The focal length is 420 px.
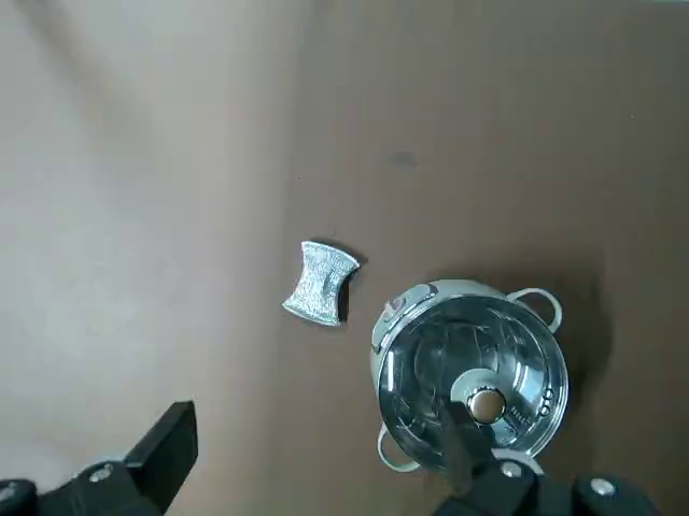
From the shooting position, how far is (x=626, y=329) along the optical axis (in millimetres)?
648

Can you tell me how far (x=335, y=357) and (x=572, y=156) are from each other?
0.481 meters

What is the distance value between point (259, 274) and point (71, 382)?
0.364 metres

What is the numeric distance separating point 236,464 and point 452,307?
0.448 metres

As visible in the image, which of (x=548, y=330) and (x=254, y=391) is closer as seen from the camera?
(x=548, y=330)

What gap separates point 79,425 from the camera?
27.01 inches

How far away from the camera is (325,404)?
2.204 feet

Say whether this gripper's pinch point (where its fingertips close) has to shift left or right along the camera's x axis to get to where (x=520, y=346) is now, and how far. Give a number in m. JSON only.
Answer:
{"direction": "right", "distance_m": 0.246}

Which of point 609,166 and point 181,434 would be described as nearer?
point 181,434

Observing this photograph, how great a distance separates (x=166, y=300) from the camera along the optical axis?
66.7cm

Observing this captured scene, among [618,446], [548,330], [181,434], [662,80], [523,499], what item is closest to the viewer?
[523,499]

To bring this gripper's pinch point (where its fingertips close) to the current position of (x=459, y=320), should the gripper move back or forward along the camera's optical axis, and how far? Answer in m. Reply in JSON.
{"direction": "forward", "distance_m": 0.467}

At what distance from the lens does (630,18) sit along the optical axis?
615 millimetres

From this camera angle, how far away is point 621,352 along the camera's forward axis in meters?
0.650

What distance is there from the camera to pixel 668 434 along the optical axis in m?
0.657

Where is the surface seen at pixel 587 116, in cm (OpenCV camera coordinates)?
(36.6, -21.8, 62.7)

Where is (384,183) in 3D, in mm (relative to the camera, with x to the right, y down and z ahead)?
(60, -118, 644)

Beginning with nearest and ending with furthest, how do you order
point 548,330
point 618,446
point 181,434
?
point 181,434
point 548,330
point 618,446

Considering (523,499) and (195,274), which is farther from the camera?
(195,274)

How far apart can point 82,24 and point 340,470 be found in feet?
2.679

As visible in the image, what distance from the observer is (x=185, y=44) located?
638 mm

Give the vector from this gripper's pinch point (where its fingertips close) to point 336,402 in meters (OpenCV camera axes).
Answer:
(-0.007, 0.176, 0.515)

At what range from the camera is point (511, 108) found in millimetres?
629

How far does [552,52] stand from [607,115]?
0.127 m

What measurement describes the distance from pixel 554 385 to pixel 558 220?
0.846 feet

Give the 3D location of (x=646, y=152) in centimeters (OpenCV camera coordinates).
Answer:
(45.7, -16.4, 62.8)

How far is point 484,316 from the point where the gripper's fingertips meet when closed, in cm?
46.6
